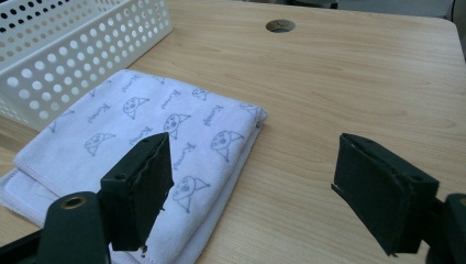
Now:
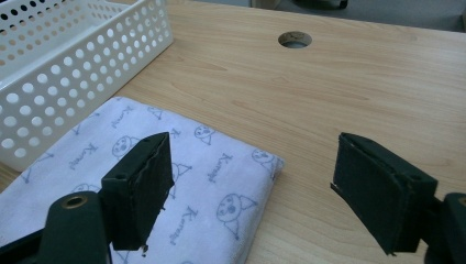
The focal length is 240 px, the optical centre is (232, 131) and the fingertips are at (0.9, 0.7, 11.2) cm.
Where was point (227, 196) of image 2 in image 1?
[220, 133]
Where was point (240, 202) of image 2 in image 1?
[229, 136]
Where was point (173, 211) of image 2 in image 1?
[175, 147]
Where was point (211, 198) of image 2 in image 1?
[206, 136]
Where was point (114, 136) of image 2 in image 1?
[124, 98]
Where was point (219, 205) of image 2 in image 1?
[213, 139]
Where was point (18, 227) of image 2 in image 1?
[47, 165]
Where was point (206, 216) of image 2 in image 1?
[202, 148]
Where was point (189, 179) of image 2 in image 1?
[188, 124]
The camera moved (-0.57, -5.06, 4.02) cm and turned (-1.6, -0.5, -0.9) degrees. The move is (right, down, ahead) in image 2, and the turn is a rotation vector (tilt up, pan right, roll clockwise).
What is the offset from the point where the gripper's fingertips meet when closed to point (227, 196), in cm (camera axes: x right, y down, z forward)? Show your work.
In image 1: (220, 133)
Lens distortion: small
Without the rotation = (220, 133) rotated by (1.6, 0.5, 0.9) degrees = (222, 126)
Shift in y = 126 - 196 = -70 px
Pixels from centre = 126 - 131 = -5 px
Depth = (focal length · move down - pixels from centre · move ahead) / shift = (240 · (-5.06) - (-5) · 4.02) / (-70) = (-1214.4 - (-20.1)) / (-70) = -1194.3 / (-70) = 17.1 cm
Right of the camera = (x - centre x) · depth / focal length = (227 - 232) · 17.1 / 240 = -0.4 cm
Down from the camera = (y - centre y) · depth / focal length = (196 - 131) · 17.1 / 240 = 4.6 cm
From the fingertips = (right, down, depth) - fingertips = (-0.4, 4.6, 17.1) - (0.9, 0.7, 11.2) = (-1.3, 3.9, 5.9) cm
Would closing now pinch that exact spot? no
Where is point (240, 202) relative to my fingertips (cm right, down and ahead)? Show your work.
In image 1: (229, 136)
Lens distortion: small
Without the rotation = (229, 136) rotated by (1.6, 0.5, 0.9) degrees = (231, 129)
Shift in y = 129 - 202 = -73 px
Pixels from centre = 129 - 131 = -2 px
Depth = (focal length · move down - pixels from centre · move ahead) / shift = (240 · (-5.06) - (-2) · 4.02) / (-73) = (-1214.4 - (-8.04)) / (-73) = -1206.36 / (-73) = 16.5 cm
Right of the camera = (x - centre x) · depth / focal length = (240 - 232) · 16.5 / 240 = 0.6 cm
Down from the camera = (y - centre y) · depth / focal length = (202 - 131) · 16.5 / 240 = 4.9 cm
From the fingertips = (right, down, depth) - fingertips = (0.6, 4.9, 16.5) - (0.9, 0.7, 11.2) = (-0.3, 4.2, 5.3) cm
Would closing now pinch that exact spot? no
